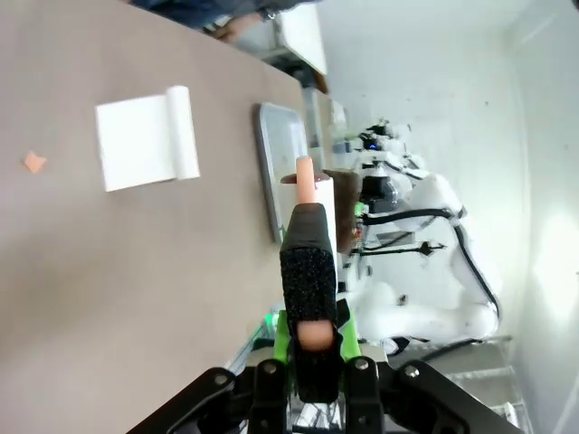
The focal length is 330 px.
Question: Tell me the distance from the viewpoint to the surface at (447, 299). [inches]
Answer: 140.8 inches from the camera.

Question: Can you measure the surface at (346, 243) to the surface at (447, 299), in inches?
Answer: About 139.3 inches apart.

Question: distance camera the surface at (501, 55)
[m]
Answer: 2.786 metres from the camera.

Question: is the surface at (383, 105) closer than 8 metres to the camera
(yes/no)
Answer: yes

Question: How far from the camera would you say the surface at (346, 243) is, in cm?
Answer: Looks like 65.9 centimetres.

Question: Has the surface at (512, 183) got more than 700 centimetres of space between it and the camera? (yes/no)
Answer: no

